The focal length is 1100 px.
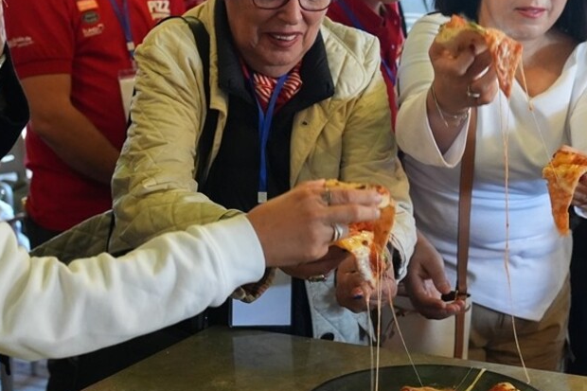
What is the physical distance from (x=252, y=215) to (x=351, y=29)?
0.84 meters

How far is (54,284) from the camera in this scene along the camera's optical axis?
121 centimetres

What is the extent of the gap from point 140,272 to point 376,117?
87 cm

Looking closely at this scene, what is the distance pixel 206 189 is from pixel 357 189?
60cm

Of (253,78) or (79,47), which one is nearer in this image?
(253,78)

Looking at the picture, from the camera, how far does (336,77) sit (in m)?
2.01

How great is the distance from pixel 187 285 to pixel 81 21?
5.62 feet

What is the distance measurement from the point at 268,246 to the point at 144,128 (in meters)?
0.62

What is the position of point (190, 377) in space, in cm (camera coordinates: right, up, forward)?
(-16, -28, 173)

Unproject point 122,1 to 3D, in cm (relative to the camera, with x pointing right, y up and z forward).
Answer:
(-45, 52, 295)

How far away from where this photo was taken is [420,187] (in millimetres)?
2148

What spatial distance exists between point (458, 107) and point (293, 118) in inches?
12.3

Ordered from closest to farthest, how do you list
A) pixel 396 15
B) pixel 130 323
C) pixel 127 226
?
pixel 130 323 → pixel 127 226 → pixel 396 15

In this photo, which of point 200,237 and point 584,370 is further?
point 584,370

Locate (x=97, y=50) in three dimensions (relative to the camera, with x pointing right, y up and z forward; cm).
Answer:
(-50, 37, 284)

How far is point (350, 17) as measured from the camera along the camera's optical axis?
2536 mm

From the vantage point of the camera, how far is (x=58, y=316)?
1.21 meters

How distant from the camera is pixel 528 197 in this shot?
211 centimetres

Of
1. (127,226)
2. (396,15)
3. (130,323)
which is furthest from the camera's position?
(396,15)

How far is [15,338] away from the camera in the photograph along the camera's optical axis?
1191mm

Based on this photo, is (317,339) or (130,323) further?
(317,339)

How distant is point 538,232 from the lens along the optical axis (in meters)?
2.13

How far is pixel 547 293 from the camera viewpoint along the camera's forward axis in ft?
7.06
